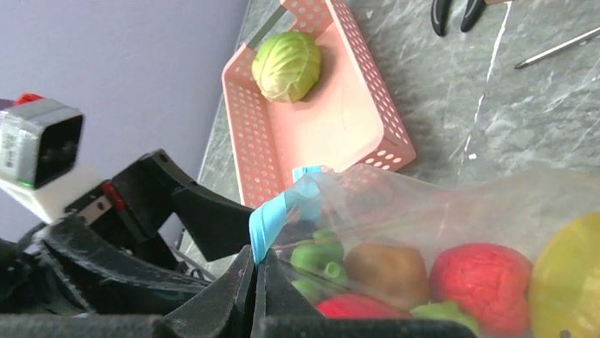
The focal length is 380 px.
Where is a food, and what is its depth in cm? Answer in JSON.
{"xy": [288, 60], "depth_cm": 49.2}
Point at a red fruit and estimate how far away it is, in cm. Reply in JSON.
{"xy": [481, 270], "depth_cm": 22.5}
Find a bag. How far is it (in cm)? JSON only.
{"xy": [545, 301], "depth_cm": 21.8}
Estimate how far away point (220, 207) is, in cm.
28.5
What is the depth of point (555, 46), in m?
0.325
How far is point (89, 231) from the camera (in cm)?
19.5
